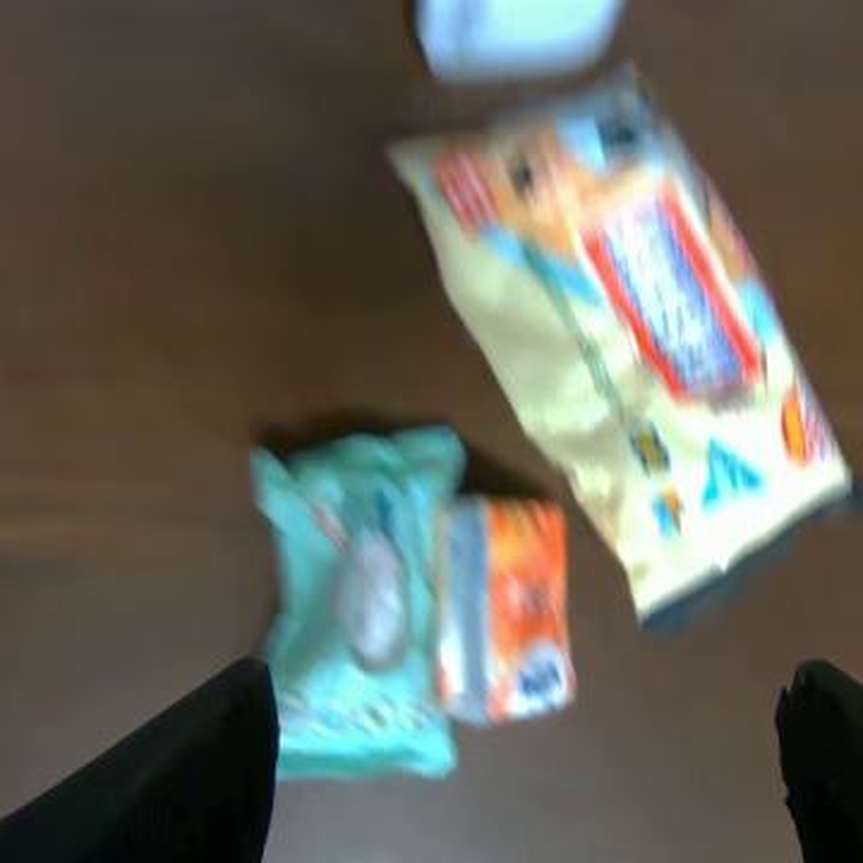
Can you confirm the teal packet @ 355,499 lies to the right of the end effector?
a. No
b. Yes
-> a
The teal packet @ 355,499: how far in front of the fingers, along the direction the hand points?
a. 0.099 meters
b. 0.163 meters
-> b
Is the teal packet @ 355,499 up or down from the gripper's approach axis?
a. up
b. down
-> b
